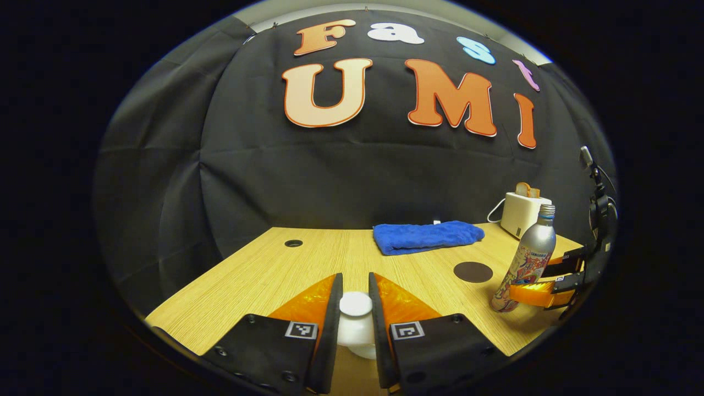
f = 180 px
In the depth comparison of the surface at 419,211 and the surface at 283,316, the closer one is the surface at 283,316.
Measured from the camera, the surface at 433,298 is 236 mm away.
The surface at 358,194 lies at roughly 570 mm from the camera.
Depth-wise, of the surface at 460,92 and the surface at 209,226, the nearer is the surface at 460,92.
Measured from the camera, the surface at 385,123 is 487 mm away.
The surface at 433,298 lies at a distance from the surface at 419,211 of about 386 mm.
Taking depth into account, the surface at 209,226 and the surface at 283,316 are 680 mm apart.
